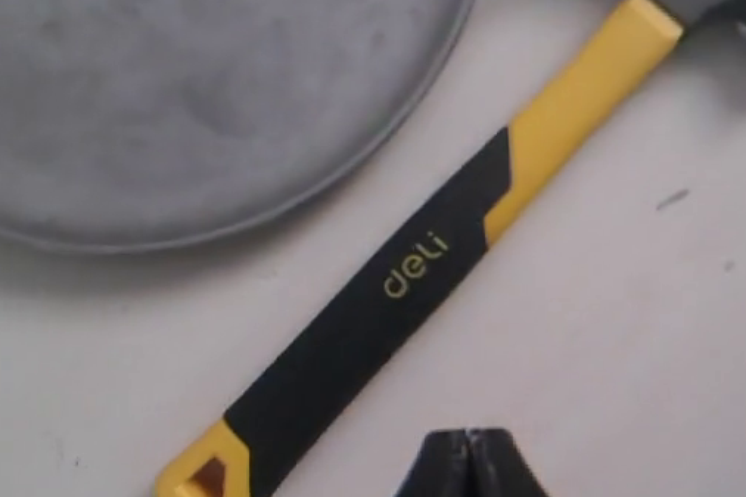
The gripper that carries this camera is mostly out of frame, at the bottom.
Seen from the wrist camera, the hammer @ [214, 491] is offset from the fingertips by 85 mm to the left.
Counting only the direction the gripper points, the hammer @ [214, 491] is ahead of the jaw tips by 109 mm.
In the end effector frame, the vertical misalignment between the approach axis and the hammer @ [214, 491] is 81 mm down.
